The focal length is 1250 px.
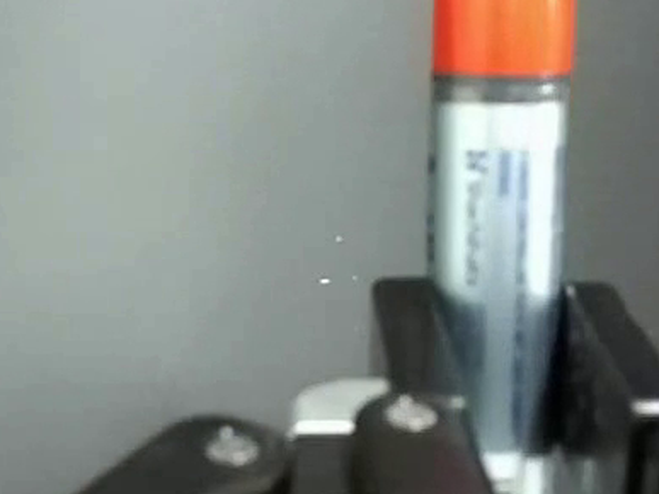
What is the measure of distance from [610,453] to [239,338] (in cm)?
19.6

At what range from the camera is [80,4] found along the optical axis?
1.130 ft

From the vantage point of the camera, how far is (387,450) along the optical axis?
122mm

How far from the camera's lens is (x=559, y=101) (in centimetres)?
16.1

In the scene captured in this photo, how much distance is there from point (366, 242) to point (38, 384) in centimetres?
9.8

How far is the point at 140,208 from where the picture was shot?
33.4cm

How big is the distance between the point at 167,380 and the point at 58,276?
39 mm

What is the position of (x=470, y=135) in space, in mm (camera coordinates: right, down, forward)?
(18, -14, 160)

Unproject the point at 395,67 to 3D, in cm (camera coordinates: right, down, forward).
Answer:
(1.9, -5.3, 36.7)

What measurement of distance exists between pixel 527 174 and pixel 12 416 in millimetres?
191

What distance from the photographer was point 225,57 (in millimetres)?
352

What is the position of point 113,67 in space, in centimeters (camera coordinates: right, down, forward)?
(-6.0, -5.0, 34.2)

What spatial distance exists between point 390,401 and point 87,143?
0.724 feet

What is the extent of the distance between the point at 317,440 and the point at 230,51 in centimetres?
23.4

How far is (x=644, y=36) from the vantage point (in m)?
0.39

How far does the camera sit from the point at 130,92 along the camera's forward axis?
342mm

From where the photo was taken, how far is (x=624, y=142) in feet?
1.25

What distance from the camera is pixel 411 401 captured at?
5.13 inches
